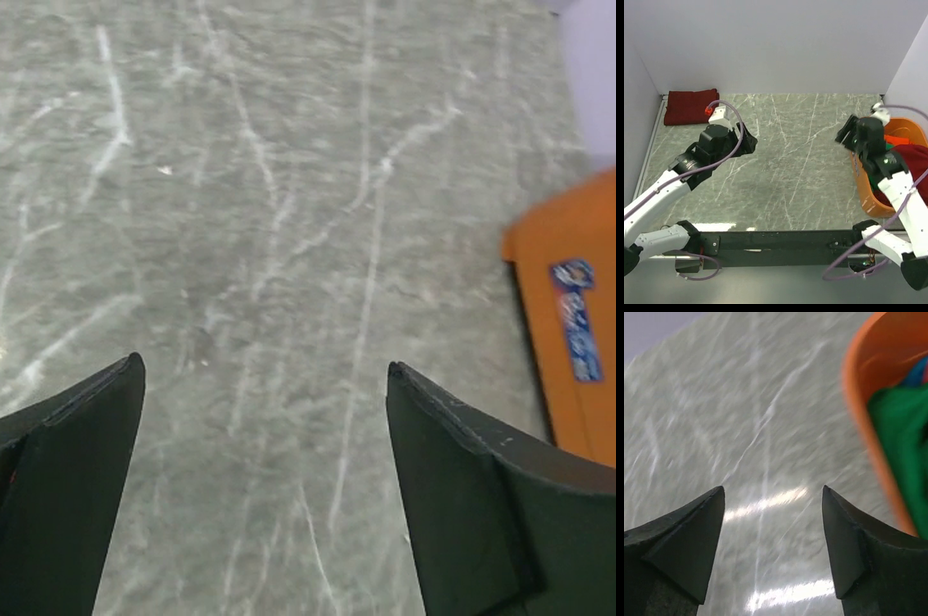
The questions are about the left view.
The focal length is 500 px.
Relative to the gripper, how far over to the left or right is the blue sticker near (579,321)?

right 29.2 cm

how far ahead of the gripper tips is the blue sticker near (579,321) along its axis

roughly 22.6 cm

